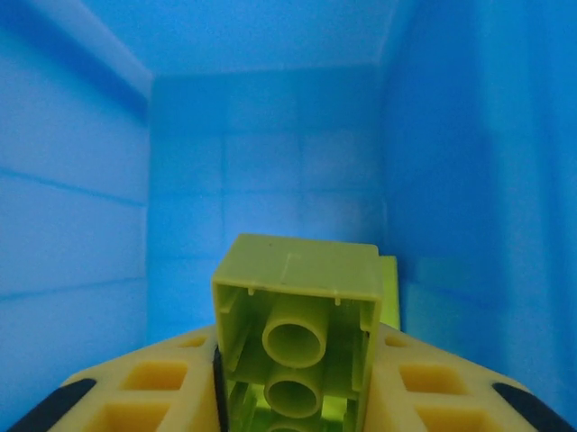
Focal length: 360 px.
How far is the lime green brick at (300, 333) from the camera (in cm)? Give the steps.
True span ≈ 3.1 cm
Opposite edges: (218, 333), (377, 333)
Span in pixels = 377 − 218 = 159 px
Distance = focal length × true span / span in pixels = 360 × 3.1 / 159 = 7.0 cm
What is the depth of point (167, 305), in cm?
18.3
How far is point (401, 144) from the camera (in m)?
0.143
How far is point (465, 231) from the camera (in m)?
0.087
